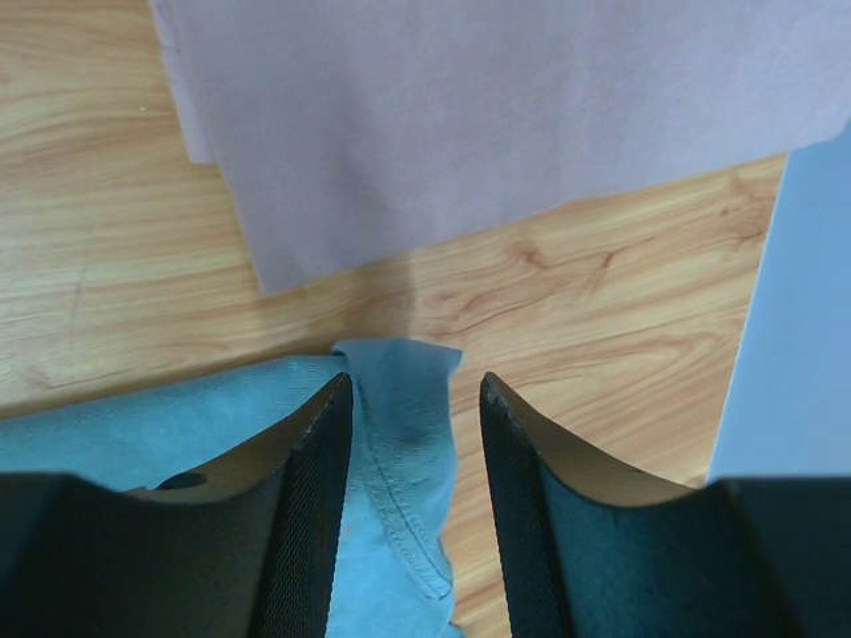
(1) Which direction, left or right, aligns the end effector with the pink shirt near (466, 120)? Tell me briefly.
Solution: The pink shirt is positioned to the gripper's right.
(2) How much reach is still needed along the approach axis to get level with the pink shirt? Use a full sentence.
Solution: Depth-wise, along the approach, the pink shirt lies in front of the fingers by 48mm.
